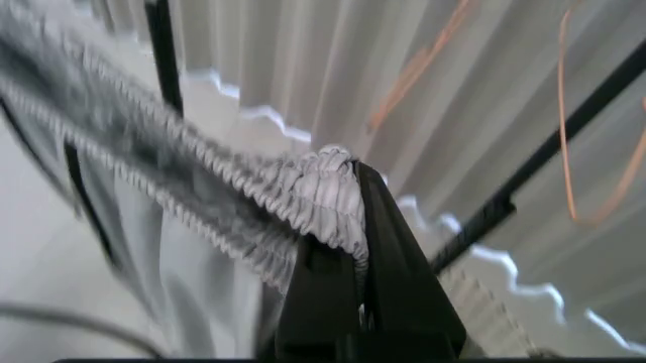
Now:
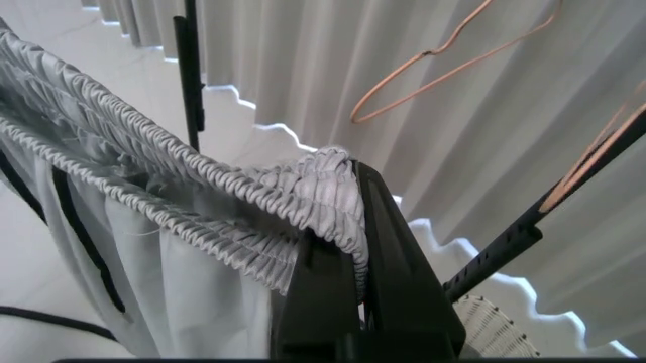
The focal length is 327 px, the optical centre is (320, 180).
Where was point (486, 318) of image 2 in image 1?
[467, 292]
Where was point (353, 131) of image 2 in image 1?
[337, 114]
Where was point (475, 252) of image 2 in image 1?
[457, 227]
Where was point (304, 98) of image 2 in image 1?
[286, 82]
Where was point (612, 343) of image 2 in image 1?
[587, 314]
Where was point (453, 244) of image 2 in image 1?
[439, 221]
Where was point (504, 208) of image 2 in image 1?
[485, 186]
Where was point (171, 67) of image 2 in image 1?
[148, 53]
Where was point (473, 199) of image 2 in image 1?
[456, 178]
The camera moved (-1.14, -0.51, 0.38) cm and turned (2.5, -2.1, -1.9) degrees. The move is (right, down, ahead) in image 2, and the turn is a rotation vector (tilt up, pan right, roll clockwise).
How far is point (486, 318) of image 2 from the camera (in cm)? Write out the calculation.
In image 1: (467, 292)
Lens distortion: small
With the camera's turn undone = (467, 292) rotated by (-2.5, 2.1, 1.9) degrees = (480, 316)
Disparity in x = 480 - 486 = -6 px, too small to triangulate
Estimated depth: about 72.3 cm
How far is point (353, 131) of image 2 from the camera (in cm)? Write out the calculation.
In image 1: (337, 114)
Lens distortion: small
With the camera's turn undone = (337, 114) rotated by (-2.5, 2.1, 1.9) degrees = (351, 129)
Disparity in x = 351 - 353 = -2 px, too small to triangulate
Estimated depth: about 134.9 cm
